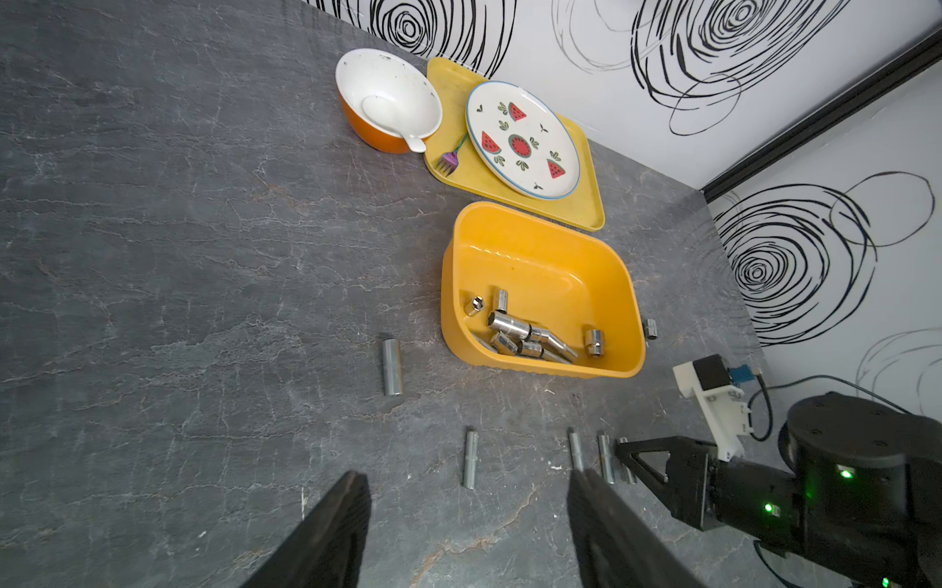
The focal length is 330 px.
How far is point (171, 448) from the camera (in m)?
0.225
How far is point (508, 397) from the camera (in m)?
0.354
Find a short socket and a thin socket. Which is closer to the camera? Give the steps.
Short socket: pixel (502, 321), depth ≈ 35.9 cm
Thin socket: pixel (390, 346), depth ≈ 30.4 cm
Comparison: 30.4 < 35.9
Closer: thin socket
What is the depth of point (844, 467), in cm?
20.6
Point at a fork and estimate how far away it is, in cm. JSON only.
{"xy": [446, 166], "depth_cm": 42.8}
